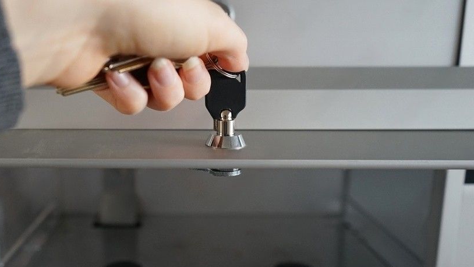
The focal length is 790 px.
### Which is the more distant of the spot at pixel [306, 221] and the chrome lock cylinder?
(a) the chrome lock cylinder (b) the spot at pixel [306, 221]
b

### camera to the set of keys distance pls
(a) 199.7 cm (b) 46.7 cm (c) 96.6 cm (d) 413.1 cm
b

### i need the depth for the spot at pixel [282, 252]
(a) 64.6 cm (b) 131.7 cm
a

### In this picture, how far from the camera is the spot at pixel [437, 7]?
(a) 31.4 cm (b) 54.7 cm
b

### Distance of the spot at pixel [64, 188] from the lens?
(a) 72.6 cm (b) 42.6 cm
a

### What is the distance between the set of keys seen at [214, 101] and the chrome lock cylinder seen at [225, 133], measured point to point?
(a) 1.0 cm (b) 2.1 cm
b

